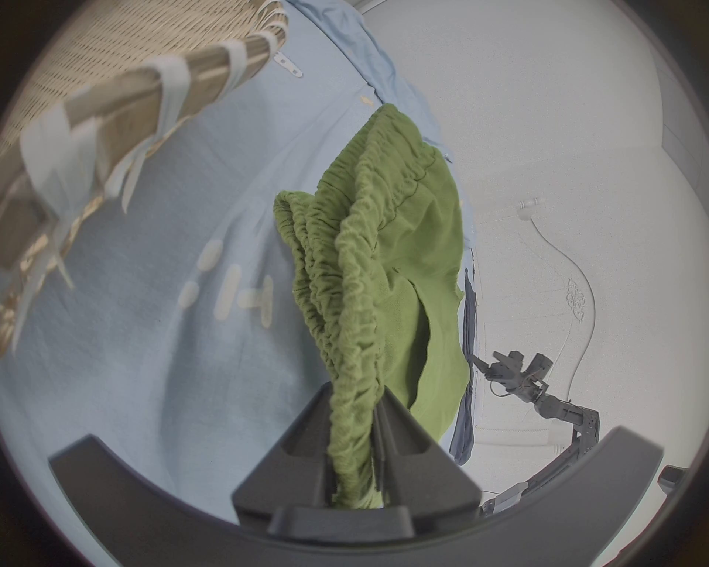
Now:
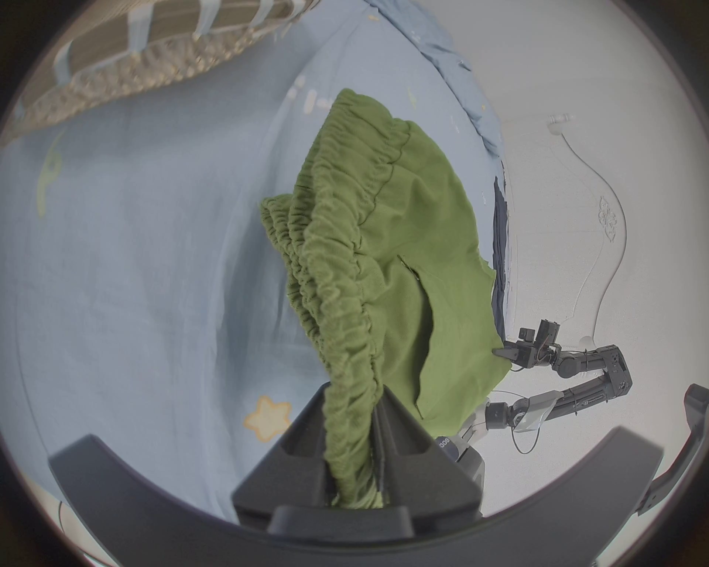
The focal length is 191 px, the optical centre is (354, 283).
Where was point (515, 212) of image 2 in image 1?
[483, 301]
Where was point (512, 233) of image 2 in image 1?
[480, 320]
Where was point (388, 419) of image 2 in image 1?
on the gripper
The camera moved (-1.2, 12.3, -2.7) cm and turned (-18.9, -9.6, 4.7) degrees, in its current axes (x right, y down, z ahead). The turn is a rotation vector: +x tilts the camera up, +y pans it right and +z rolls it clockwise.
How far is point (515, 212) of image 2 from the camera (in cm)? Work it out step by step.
Match in image 1: (483, 301)
Lens distortion: too large to triangulate
Depth by eye ≈ 81.4 cm
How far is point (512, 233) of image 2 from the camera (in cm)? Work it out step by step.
Match in image 1: (480, 320)
Lens distortion: too large to triangulate
Depth by eye ≈ 82.4 cm
